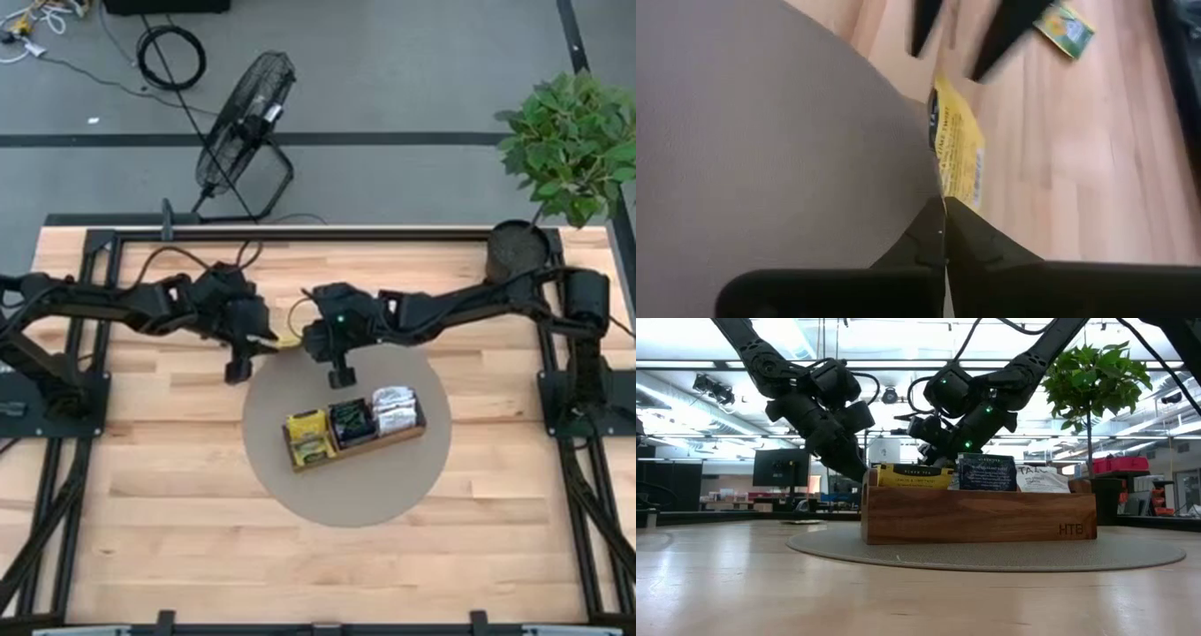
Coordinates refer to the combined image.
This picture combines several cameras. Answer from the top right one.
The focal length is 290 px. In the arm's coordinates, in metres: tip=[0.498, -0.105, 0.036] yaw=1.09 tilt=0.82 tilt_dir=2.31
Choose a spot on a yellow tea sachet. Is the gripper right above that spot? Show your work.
Yellow tea sachet: at (956, 145)
Where the gripper would land: (907, 227)
Gap right in the picture ≈ 0.007 m
Gap up in the picture ≈ 0.028 m
Picture right, in the arm's axes = (cos(yaw), sin(yaw)) = (cos(1.09), sin(1.09)) = (0.462, 0.887)
Picture up, in the arm's axes = (-sin(yaw), cos(yaw)) = (-0.887, 0.462)
Move = gap right * picture right + gap up * picture up = 0.007 * (0.462, 0.887) + 0.028 * (-0.887, 0.462) = (-0.022, 0.019) m
Goal = tip + move = (0.498, -0.105) + (-0.022, 0.019) = (0.476, -0.086) m
Length of the move = sqrt((-0.022)^2 + 0.019^2) = 0.029 m
Lined up (within 0.02 m)? 0.029 >= 0.02, so no
